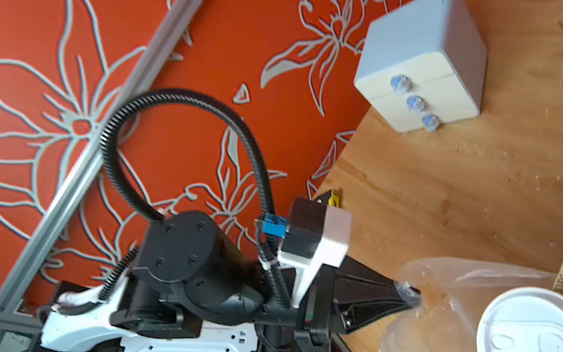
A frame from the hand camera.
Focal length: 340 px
Looking through the camera, point (238, 345) is about 50 cm away.
The scene depth at point (513, 167) is 47 cm.
The actual distance between point (516, 94) and point (238, 345) is close to 59 cm.
A string stretched from point (43, 173) to point (71, 119) would measure 10 cm.
In this photo, of point (516, 94) and point (43, 173), the more distant one is point (43, 173).
In camera coordinates, point (362, 206) has a depth of 68 cm.
The z-distance from the camera to point (247, 7) is 69 cm.
Looking through the camera, point (71, 119) is about 64 cm away.
